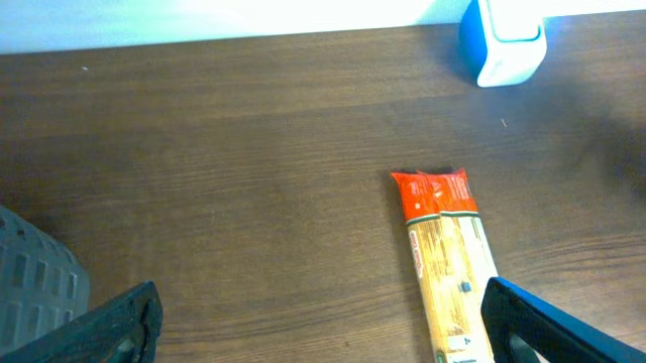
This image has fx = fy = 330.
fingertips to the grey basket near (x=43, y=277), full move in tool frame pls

22.3cm to the left, then 11.0cm down, then 12.7cm forward

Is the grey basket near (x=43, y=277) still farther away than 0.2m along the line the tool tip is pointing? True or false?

false

